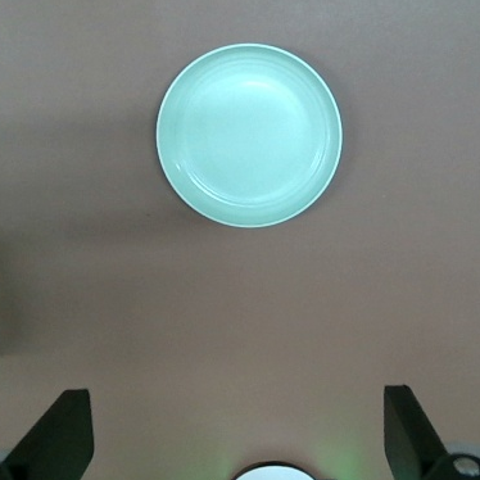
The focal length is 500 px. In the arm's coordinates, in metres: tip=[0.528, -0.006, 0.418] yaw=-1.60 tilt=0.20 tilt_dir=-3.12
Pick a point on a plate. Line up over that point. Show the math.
Plate: at (249, 136)
Spot straight below the gripper: (261, 140)
Offset right in the image ≈ -0.014 m
Offset up in the image ≈ 0.005 m
Image right, in the arm's axes = (cos(yaw), sin(yaw)) = (cos(-1.60), sin(-1.60)) = (-0.029, -1.000)
Image up, in the arm's axes = (-sin(yaw), cos(yaw)) = (1.000, -0.029)
Move = offset right · image right + offset up · image up = -0.014 · (-0.029, -1.000) + 0.005 · (1.000, -0.029) = (0.005, 0.014) m
Target = tip + move = (0.528, -0.006) + (0.005, 0.014) = (0.533, 0.008) m
Distance to move = √(0.005² + 0.014²) = 0.015 m
Lined up before moving (within 0.02 m)? 0.015 < 0.02, so yes
